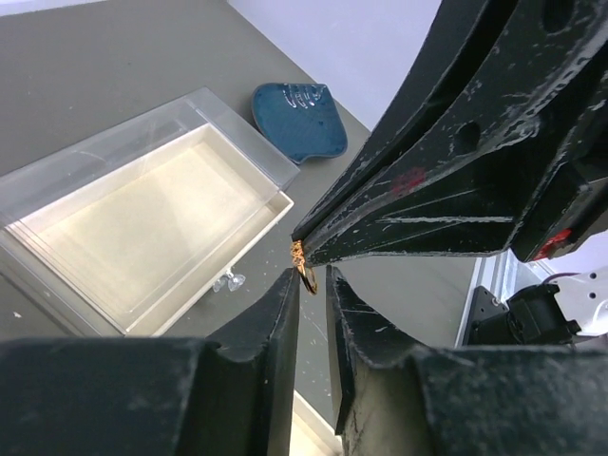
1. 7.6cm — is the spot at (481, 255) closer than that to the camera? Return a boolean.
false
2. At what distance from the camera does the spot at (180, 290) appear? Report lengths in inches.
12.3
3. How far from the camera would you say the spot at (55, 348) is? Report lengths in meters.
0.034
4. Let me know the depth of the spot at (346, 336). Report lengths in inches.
3.2
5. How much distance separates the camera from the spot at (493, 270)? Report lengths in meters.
0.668
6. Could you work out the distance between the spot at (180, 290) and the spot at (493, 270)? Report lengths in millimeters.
568
